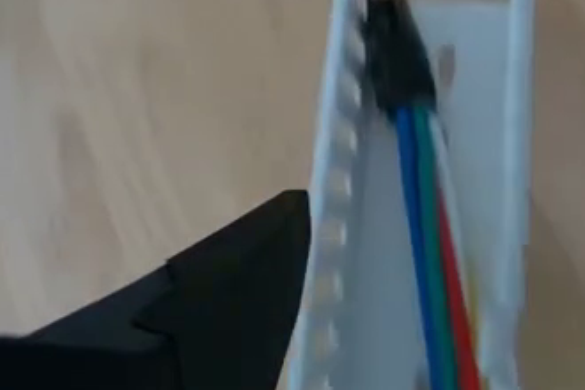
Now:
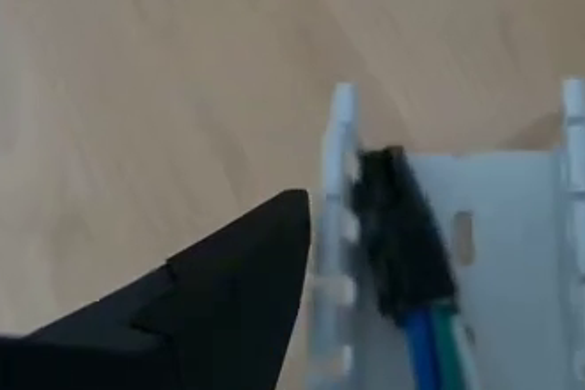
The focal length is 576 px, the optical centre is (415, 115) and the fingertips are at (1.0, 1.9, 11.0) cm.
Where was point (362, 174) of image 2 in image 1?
[368, 9]
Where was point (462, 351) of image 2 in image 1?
[437, 144]
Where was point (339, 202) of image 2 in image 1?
[346, 21]
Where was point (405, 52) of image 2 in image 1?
out of view
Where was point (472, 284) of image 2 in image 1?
[450, 102]
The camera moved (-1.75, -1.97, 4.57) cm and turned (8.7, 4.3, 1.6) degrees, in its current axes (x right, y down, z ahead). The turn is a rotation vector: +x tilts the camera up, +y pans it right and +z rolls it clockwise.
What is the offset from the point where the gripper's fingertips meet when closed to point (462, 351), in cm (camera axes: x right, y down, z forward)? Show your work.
Match in image 1: (437, 144)
Lens distortion: small
With the camera's turn undone = (437, 144) rotated by (-8.7, -4.3, -1.6) degrees = (396, 233)
Parallax in y = 233 - 351 = -118 px
Pixels from centre = 233 - 115 = 118 px
Depth = (focal length × move down - pixels from centre × move ahead) / parallax = (576 × (-1.97) - 118 × 4.57) / (-118) = (-1134.72 - 539.26) / (-118) = -1673.98 / (-118) = 14.2 cm
Right of the camera = (x - centre x) × depth / focal length = (462 - 415) × 14.2 / 576 = 1.2 cm
Down from the camera = (y - centre y) × depth / focal length = (351 - 115) × 14.2 / 576 = 5.8 cm
Offset = (right, down, depth) - fingertips = (1.2, 5.8, 14.2) - (1.0, 1.9, 11.0) = (0.2, 3.9, 3.2) cm
Is that point where the fingertips would close? no
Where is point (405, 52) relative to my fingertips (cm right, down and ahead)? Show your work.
Match in image 1: out of view, so can't triangulate
Estimated depth ≈ 16.9 cm
Right of the camera = (x - centre x) × depth / focal length = (405 - 415) × 16.9 / 576 = -0.3 cm
Down from the camera = (y - centre y) × depth / focal length = (52 - 115) × 16.9 / 576 = -1.8 cm
Offset = (right, down, depth) - fingertips = (-0.3, -1.8, 16.9) - (1.0, 1.9, 11.0) = (-1.3, -3.7, 5.9) cm
Is that point where the fingertips would close? no
